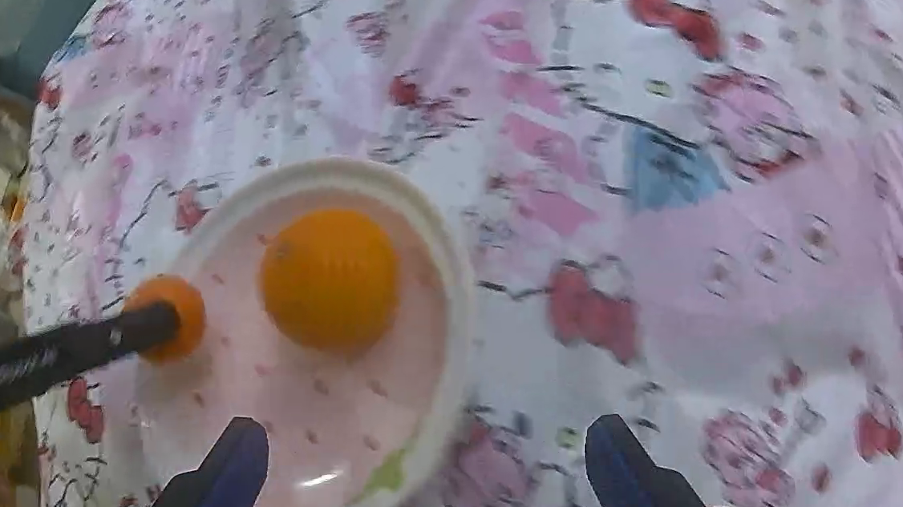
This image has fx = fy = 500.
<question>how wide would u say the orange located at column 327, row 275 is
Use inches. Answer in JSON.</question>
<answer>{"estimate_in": 2.3}</answer>
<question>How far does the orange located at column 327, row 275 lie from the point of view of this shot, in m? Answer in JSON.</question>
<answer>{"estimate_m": 0.194}</answer>
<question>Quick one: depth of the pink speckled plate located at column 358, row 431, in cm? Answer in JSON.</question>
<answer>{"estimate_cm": 21.6}</answer>
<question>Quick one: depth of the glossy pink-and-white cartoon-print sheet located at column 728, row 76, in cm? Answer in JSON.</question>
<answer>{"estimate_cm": 18.5}</answer>
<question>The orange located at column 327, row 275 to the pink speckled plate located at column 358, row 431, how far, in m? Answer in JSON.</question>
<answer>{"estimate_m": 0.073}</answer>
